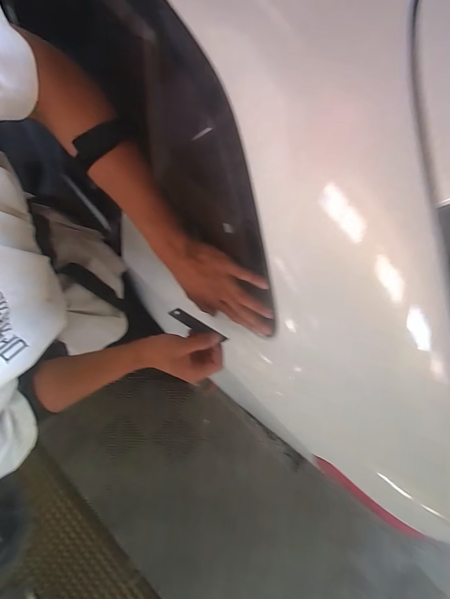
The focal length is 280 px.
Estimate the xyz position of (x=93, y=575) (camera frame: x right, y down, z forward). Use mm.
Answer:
(-615, 1294, 1330)

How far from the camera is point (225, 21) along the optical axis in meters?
0.413

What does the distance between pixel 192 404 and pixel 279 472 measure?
1.735 feet

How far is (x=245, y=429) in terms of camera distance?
1.422 m

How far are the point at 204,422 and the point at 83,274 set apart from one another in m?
1.158

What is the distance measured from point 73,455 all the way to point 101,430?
0.492 feet

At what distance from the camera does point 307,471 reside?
4.117 ft

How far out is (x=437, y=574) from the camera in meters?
1.267

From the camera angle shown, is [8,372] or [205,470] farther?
[205,470]

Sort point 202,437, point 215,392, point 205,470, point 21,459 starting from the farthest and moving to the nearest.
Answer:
point 215,392, point 202,437, point 205,470, point 21,459

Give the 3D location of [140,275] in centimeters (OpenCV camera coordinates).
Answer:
(-18.6, -5.2, 62.4)

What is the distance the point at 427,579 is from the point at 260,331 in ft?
5.547

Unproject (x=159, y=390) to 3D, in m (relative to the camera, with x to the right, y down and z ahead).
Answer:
(-0.355, 0.496, 1.548)

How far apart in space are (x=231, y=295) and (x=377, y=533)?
172.2cm

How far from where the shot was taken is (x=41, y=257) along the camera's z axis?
407mm

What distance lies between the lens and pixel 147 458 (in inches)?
51.46

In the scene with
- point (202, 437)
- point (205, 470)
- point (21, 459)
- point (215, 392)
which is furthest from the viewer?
point (215, 392)

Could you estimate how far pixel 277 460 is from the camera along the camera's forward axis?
1.310 meters

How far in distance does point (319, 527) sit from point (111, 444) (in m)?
0.944

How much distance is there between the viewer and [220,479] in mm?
1214

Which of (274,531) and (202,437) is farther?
(202,437)

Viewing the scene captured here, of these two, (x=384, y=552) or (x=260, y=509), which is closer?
(x=260, y=509)

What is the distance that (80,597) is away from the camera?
1312 mm
